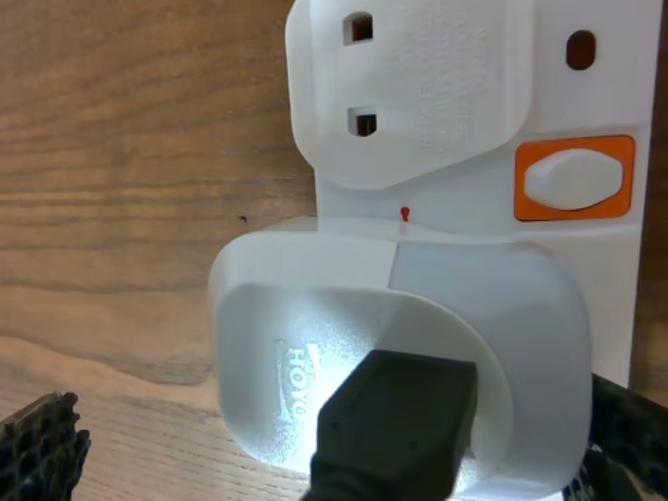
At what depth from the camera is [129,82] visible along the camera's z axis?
0.490 ft

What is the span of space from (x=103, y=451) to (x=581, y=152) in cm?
21.5

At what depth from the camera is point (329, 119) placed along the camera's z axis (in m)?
0.100

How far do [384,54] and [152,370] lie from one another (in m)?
0.145

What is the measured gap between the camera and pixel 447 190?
3.83 inches

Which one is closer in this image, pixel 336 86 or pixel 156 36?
pixel 336 86

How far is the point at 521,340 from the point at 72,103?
166 mm

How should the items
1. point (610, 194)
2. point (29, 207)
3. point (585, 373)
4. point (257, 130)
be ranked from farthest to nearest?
point (29, 207) → point (257, 130) → point (610, 194) → point (585, 373)

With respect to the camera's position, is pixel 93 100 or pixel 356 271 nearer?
pixel 356 271

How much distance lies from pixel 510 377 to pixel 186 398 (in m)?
0.138

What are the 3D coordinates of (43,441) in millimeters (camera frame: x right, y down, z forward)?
(-54, 36, 81)

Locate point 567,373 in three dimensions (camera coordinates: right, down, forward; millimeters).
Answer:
(34, 18, 72)

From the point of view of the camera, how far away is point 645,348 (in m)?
0.117

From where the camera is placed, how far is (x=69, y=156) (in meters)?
0.166

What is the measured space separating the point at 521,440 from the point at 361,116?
6.7cm

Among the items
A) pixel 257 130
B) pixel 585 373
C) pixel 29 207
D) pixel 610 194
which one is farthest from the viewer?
pixel 29 207

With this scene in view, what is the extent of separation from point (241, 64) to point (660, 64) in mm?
102

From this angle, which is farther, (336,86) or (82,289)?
(82,289)

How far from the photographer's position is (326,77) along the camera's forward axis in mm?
97

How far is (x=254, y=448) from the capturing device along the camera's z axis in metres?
0.093

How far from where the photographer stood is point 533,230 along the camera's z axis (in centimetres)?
9.5

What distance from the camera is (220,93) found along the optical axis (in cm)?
13.9

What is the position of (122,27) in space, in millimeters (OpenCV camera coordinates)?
(-70, -73, 145)
